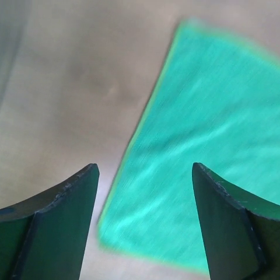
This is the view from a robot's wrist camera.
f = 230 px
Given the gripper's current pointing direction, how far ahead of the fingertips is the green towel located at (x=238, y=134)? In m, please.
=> 0.105m
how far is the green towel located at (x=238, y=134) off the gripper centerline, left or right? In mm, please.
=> right by 121mm
